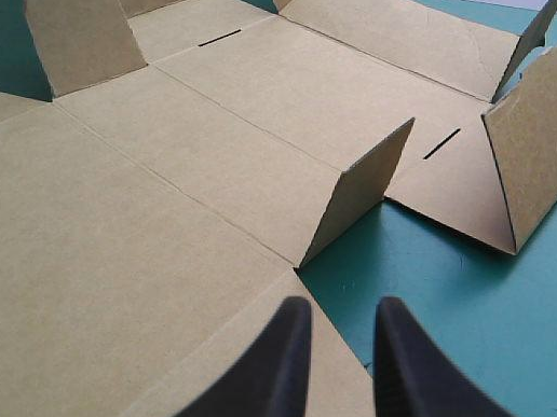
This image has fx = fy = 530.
**Question:** L/R offset to the narrower strip near [547, 134] from the tips? Give it in mm.
**Answer:** 149 mm to the right

**Question:** Tool tip moves 480 mm along its heading. Still short of the narrower strip near [547, 134] afterwards? (Y/N)
**Answer:** N

